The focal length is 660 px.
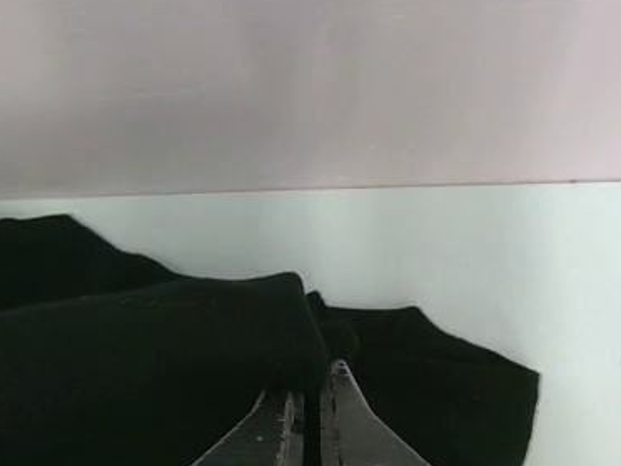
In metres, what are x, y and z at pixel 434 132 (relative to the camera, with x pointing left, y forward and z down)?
(-0.046, 0.245, -0.036)

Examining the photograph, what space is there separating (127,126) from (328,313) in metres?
0.102

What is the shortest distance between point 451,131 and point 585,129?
0.049 meters

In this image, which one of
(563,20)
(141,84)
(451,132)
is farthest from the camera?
(451,132)

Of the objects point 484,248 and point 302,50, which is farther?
point 484,248

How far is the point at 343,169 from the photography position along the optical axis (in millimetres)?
268

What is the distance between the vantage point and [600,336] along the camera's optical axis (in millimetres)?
249

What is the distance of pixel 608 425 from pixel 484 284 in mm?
70

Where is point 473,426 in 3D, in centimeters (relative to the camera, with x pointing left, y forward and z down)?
(-6.0, 23.4, 7.1)

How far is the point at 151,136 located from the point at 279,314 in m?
0.126

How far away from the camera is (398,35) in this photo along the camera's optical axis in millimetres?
199

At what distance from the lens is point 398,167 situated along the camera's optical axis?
0.876 ft

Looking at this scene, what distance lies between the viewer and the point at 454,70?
21.4 cm

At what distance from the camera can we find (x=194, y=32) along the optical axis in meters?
0.197

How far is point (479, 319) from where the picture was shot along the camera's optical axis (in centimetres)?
25.4

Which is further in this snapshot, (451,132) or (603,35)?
(451,132)

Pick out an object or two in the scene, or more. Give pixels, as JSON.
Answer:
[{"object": "cloth", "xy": [30, 379]}]

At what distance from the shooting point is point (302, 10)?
0.190 m
